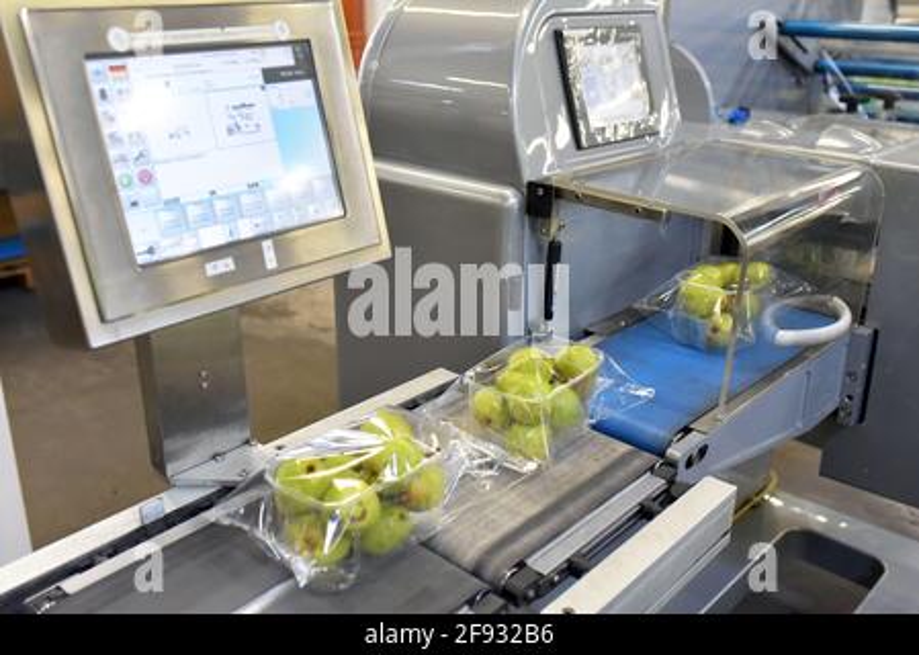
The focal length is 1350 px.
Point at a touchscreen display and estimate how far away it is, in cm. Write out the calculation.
Pixel: (213, 146)
Endpoints: (101, 129), (332, 160)
Size in the image = √((332 − 101)² + (160 − 129)²) = 233 px
True size ≈ 23.2 cm
Distance = focal length × true size / size in the image = 1350 × 23.2 / 233 = 134.4 cm
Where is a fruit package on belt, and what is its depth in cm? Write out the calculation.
Pixel: (348, 498)
Endpoints: (222, 522), (465, 453)
Size in the image = √((465 − 222)² + (522 − 453)²) = 253 px
True size ≈ 25.6 cm
Distance = focal length × true size / size in the image = 1350 × 25.6 / 253 = 136.6 cm
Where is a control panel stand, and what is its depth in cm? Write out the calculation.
Pixel: (197, 402)
Endpoints: (189, 324), (207, 484)
Size in the image = √((207 − 189)² + (484 − 324)²) = 161 px
True size ≈ 17.4 cm
Distance = focal length × true size / size in the image = 1350 × 17.4 / 161 = 145.9 cm
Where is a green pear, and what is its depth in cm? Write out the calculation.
Pixel: (316, 541)
Endpoints: (285, 525), (346, 557)
Size in the image = √((346 − 285)² + (557 − 525)²) = 69 px
True size ≈ 6.8 cm
Distance = focal length × true size / size in the image = 1350 × 6.8 / 69 = 133.0 cm
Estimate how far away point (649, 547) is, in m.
1.39
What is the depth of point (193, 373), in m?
1.45
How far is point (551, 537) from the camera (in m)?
1.41
